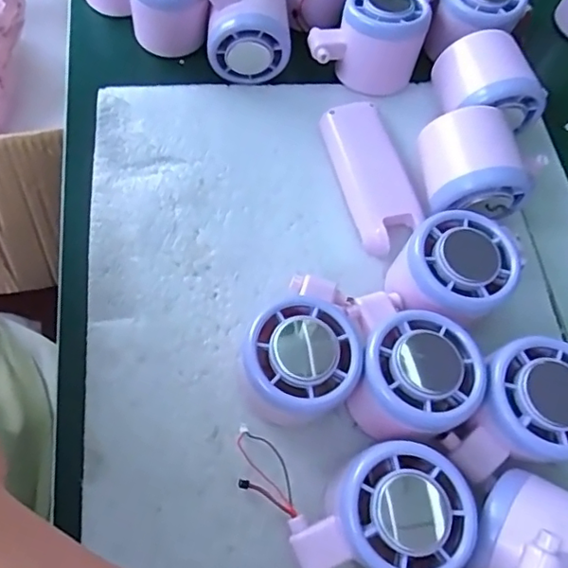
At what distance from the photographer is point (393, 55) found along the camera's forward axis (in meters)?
0.379

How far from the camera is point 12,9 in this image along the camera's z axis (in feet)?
1.753

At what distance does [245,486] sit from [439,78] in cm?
29.6

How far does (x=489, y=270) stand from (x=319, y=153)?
0.139 m

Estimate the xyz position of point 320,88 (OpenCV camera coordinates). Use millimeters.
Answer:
(26, -139, 399)

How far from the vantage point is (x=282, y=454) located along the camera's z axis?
30.1 cm

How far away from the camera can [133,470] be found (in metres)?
0.288

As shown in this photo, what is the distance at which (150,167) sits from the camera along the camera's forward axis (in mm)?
359

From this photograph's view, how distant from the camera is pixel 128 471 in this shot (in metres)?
0.287

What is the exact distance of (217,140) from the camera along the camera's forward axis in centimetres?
37.4

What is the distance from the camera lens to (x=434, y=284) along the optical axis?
29.6cm

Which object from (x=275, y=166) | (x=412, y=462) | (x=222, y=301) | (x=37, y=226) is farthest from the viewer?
(x=37, y=226)

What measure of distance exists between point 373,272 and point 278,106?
5.36 inches

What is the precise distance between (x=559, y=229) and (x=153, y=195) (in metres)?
0.267

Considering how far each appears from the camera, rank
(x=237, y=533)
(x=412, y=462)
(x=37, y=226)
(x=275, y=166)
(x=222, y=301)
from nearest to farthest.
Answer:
(x=412, y=462) < (x=237, y=533) < (x=222, y=301) < (x=275, y=166) < (x=37, y=226)

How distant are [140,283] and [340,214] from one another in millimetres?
131

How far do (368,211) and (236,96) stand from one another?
0.421 ft

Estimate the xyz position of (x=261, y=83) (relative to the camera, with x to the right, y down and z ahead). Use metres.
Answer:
(-0.016, -0.143, 0.394)

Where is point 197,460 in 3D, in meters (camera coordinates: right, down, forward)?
(-0.045, 0.090, 0.295)

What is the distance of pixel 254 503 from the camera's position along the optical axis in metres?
0.290

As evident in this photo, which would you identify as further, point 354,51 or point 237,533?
point 354,51

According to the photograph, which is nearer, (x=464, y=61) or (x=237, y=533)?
(x=237, y=533)

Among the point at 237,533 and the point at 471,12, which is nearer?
the point at 237,533
